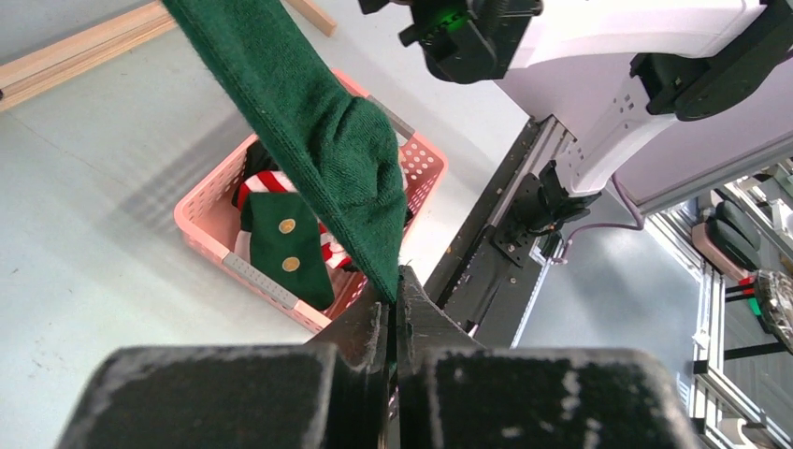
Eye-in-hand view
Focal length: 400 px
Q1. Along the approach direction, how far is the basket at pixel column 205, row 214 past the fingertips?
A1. Roughly 21.5 centimetres

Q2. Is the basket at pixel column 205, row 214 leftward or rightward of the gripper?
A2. Left

